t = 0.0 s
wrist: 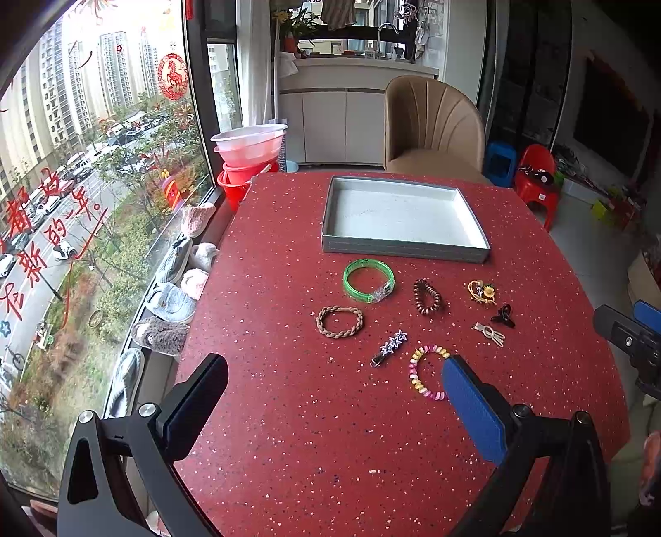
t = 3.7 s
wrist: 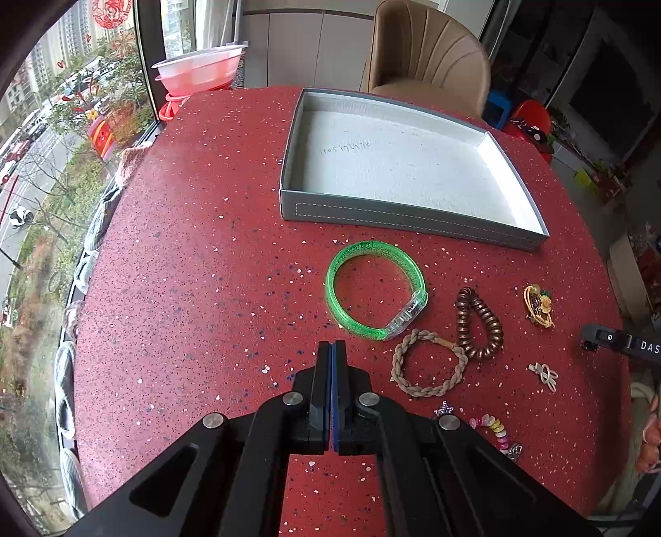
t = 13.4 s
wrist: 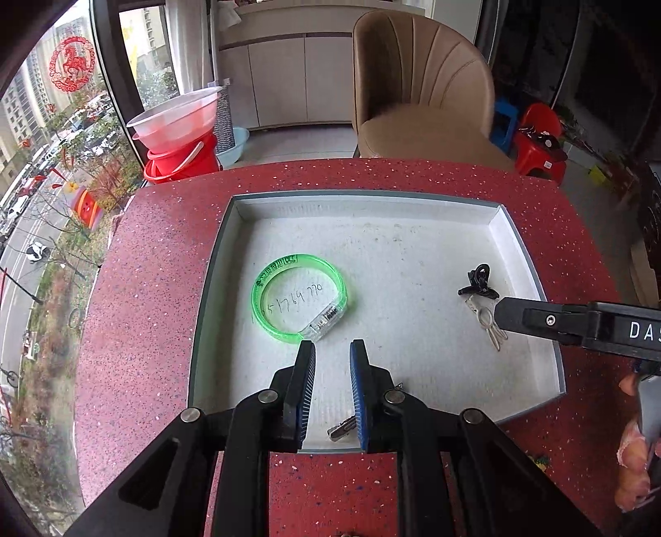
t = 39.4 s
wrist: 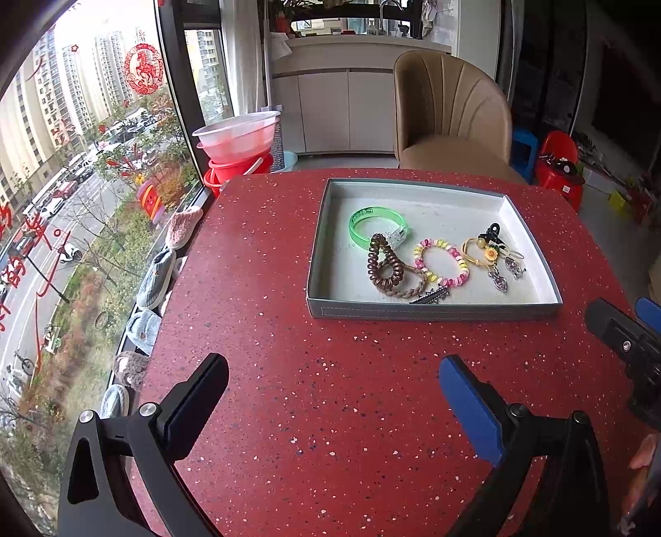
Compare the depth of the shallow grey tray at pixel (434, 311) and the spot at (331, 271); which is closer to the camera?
the shallow grey tray at pixel (434, 311)
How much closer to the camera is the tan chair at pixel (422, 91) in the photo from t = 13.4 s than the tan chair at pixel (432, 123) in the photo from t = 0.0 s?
31.9 cm
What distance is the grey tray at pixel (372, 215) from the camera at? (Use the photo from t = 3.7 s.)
19.9 cm
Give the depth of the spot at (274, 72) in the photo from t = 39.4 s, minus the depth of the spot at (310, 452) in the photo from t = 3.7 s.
101.6 cm
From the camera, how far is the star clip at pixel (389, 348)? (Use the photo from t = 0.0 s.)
29.8 cm
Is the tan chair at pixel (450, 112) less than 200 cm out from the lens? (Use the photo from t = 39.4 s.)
yes
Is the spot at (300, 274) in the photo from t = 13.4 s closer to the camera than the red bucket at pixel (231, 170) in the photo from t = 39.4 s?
yes
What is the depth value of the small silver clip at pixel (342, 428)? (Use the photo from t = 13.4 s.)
15.0 cm
